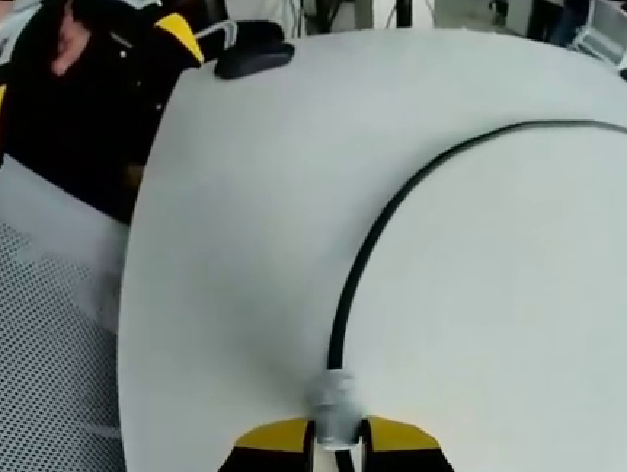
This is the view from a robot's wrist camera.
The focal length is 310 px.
farther one between the spot at pixel column 488, row 64 and the spot at pixel column 480, row 117:
The spot at pixel column 488, row 64
true distance the spot at pixel column 488, row 198 to the spot at pixel column 297, row 127:
6 inches
the spot at pixel column 488, row 198 distance from viewpoint:
7 inches
the spot at pixel column 109, row 312 depth beyond the spot at pixel column 291, row 385:
3 inches
